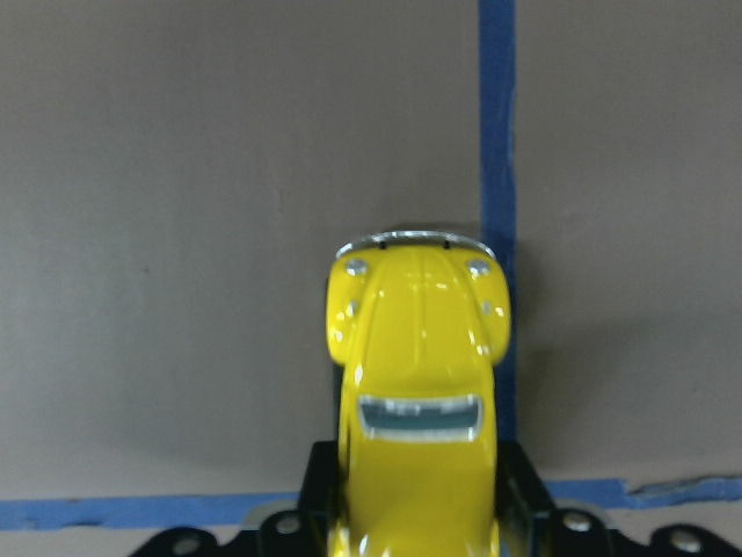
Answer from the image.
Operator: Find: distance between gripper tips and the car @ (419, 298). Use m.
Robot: 0.061 m.
